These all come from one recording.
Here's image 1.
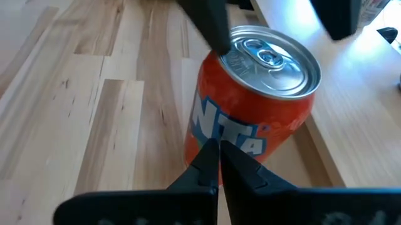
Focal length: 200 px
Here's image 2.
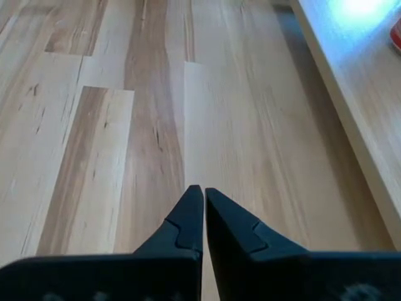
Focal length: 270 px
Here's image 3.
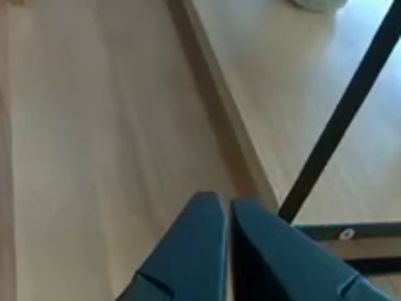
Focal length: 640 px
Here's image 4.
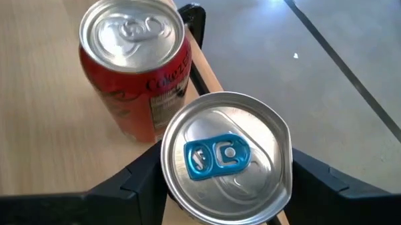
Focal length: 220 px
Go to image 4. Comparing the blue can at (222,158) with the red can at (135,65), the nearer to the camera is the blue can.
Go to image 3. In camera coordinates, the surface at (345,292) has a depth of 7 centimetres.
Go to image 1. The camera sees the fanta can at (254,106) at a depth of 9 centimetres.
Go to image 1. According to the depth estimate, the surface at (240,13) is 38 centimetres from the camera.
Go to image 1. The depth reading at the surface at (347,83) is 23 centimetres.
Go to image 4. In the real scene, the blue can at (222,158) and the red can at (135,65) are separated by 6 centimetres, point to point.
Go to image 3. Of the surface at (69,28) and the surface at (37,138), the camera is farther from the surface at (69,28).
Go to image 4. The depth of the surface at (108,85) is 12 centimetres.
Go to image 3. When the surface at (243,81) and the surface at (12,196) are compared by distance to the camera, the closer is the surface at (12,196).
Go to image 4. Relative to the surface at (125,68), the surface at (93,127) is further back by 11 centimetres.
